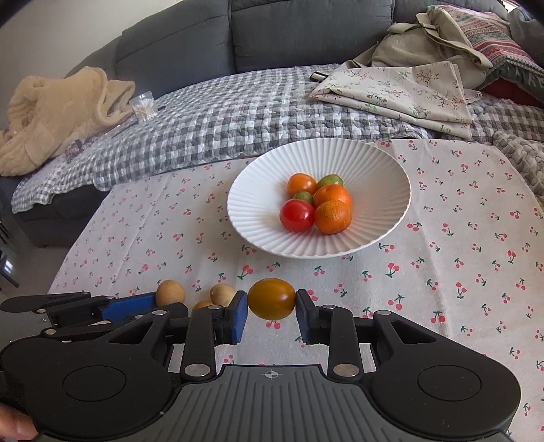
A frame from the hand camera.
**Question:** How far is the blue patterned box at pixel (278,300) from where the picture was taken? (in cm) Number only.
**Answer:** No blue patterned box visible

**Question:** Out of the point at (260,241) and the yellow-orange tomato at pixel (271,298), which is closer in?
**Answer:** yellow-orange tomato at pixel (271,298)

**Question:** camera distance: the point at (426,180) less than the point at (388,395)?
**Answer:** Nope

